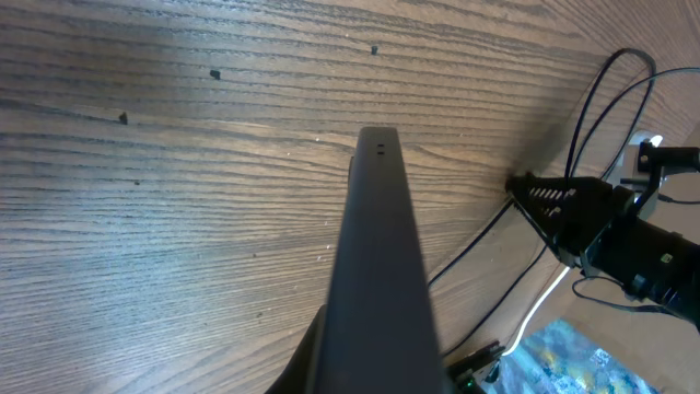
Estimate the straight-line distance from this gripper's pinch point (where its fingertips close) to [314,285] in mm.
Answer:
184

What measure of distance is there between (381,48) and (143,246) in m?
0.167

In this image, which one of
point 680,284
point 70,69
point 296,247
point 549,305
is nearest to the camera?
point 70,69

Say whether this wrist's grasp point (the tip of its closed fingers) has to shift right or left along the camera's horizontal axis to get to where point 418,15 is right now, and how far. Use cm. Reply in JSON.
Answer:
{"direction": "right", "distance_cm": 4.0}

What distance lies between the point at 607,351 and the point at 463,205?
845 mm

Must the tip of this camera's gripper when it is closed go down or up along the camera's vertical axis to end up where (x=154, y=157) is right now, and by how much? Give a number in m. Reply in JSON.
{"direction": "up", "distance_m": 0.052}

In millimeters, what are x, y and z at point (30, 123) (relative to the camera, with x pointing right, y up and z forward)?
(-119, 28, 131)

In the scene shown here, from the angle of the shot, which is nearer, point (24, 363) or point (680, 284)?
point (24, 363)

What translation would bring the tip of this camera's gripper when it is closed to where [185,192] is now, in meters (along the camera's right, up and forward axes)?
(-0.082, 0.037, 0.083)

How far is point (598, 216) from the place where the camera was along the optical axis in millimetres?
297

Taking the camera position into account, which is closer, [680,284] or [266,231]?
[266,231]

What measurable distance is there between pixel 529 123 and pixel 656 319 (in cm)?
78.6

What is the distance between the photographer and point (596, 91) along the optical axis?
391mm

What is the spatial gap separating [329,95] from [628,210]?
278mm

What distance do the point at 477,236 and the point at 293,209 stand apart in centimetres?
25.0

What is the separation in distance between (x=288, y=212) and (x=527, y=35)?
228 millimetres

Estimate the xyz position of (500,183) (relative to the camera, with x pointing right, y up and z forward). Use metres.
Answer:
(0.155, 0.015, 0.367)

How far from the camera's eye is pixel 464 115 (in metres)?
0.277

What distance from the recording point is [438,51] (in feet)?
0.751

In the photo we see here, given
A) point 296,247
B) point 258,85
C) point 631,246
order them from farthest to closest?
point 631,246 → point 296,247 → point 258,85

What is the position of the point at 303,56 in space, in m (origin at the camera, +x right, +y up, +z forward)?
(-0.024, 0.071, 0.179)

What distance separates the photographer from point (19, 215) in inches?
5.62

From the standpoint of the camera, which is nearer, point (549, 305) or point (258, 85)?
point (258, 85)

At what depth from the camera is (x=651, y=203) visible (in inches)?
12.33

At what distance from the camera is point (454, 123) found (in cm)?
27.4

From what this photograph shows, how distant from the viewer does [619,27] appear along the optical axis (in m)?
0.351

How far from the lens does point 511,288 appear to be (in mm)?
560
